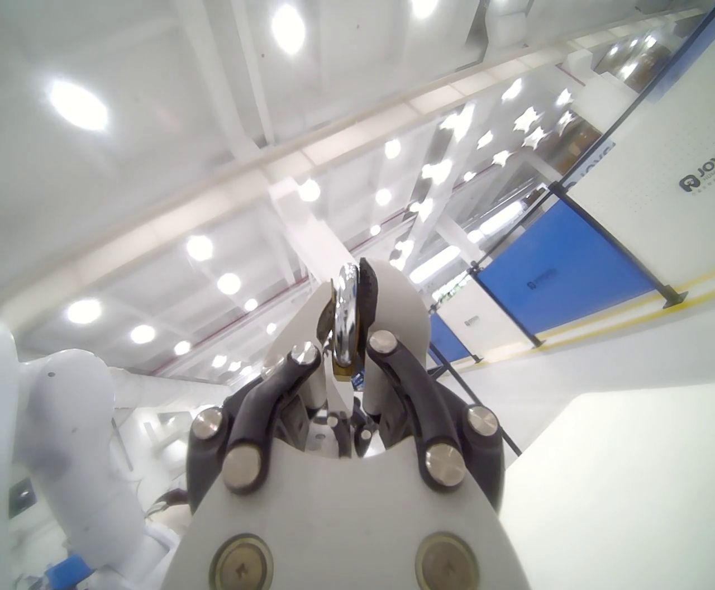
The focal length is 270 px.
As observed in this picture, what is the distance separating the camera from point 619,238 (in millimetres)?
1806

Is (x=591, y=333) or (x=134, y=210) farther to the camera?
(x=134, y=210)

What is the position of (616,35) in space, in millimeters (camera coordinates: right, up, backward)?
(5090, 4797, -4369)

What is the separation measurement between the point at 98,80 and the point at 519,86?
19.038ft

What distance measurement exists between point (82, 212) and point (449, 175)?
5.307 m

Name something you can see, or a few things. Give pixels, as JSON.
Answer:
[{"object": "brass padlock", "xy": [345, 322]}]

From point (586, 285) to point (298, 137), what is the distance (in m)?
3.622

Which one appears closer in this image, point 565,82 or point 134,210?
point 134,210

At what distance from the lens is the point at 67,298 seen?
2616mm

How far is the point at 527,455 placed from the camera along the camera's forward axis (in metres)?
0.527

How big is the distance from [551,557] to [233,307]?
5457mm

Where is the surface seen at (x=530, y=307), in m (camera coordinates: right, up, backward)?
(1.908, -0.230, -2.805)

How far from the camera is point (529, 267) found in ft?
8.357

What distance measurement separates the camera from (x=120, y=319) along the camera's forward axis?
3810 millimetres

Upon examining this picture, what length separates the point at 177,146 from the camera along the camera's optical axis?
113.52 inches

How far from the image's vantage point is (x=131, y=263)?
2773 millimetres

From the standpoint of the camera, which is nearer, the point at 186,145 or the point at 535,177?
the point at 186,145

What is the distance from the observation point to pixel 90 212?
279.8 cm
